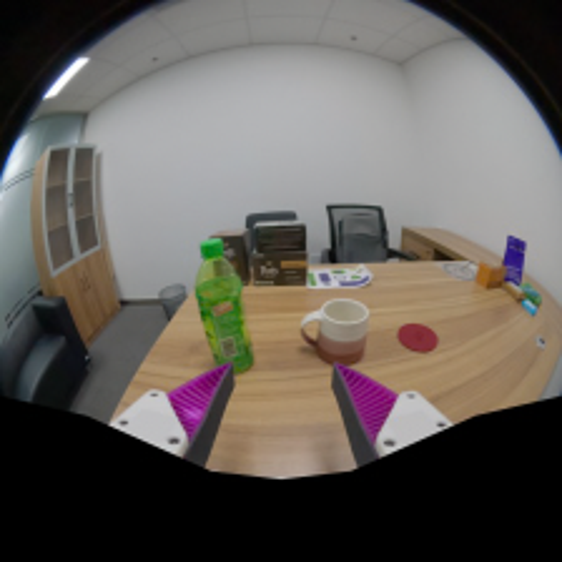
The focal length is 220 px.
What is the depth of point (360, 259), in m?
1.277
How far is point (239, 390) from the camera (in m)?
0.296
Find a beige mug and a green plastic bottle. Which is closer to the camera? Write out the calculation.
Beige mug: at (334, 324), depth ≈ 30.4 cm
Green plastic bottle: at (217, 284), depth ≈ 26.1 cm
Depths: 26.1 < 30.4
Answer: green plastic bottle
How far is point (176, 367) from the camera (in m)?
0.335
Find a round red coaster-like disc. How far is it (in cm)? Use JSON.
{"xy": [412, 337], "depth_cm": 36.3}
